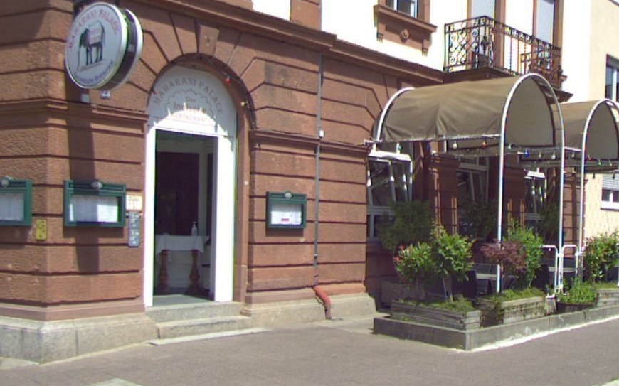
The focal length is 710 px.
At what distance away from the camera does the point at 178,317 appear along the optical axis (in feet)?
29.6

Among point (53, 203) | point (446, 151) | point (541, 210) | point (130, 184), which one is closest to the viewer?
point (53, 203)

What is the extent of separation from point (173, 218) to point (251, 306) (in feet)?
12.5

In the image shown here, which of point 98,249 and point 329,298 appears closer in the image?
point 98,249

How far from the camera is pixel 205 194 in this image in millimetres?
11100

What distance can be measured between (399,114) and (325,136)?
4.08 feet

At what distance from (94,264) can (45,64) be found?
216 centimetres

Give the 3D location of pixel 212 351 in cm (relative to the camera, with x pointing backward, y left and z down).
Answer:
(-781, 107, 169)

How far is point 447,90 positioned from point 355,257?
115 inches

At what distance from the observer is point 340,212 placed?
11192mm

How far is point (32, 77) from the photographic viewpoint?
7908 mm

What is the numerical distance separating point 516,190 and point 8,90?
1051cm

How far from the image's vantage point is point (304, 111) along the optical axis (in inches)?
412

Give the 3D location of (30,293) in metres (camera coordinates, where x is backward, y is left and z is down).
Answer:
(-7.84, 3.05, 1.07)

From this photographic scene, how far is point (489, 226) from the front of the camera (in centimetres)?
1379

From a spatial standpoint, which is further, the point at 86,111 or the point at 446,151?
the point at 446,151

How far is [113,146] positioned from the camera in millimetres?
8319

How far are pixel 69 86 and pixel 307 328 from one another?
417 centimetres

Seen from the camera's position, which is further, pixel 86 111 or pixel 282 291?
pixel 282 291

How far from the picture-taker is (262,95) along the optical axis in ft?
32.4

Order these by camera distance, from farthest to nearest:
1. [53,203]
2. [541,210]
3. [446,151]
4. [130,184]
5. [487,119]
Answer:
1. [541,210]
2. [446,151]
3. [487,119]
4. [130,184]
5. [53,203]

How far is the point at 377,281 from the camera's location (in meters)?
12.0

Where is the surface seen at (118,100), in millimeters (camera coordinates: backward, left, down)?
(-8367, 2198, -1020)
